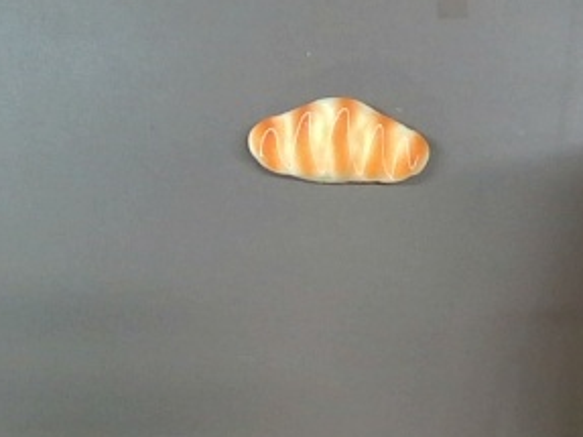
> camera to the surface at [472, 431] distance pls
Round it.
62 centimeters
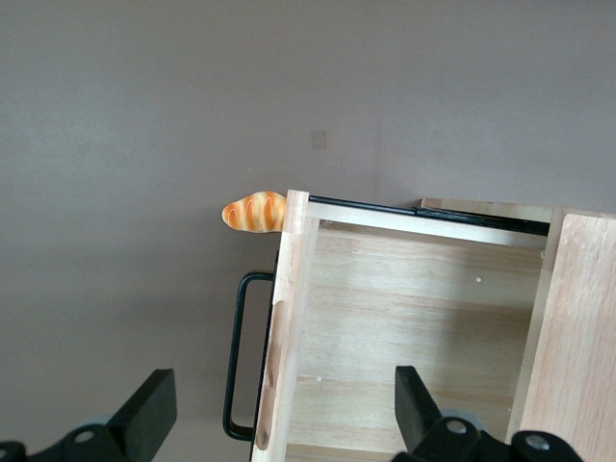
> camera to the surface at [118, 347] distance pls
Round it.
61 centimeters
